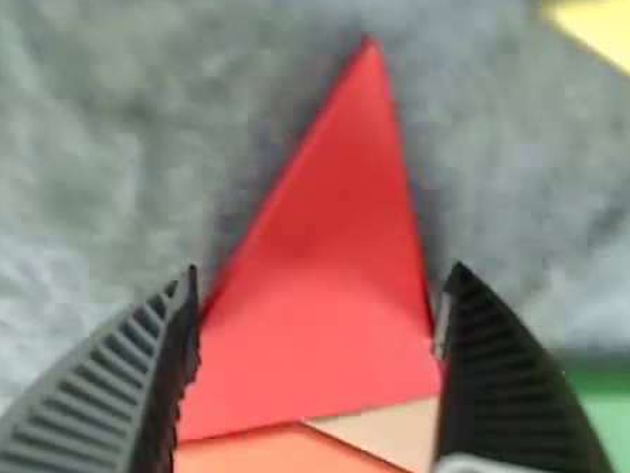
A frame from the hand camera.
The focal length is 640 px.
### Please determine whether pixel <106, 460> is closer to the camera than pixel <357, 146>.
Yes.

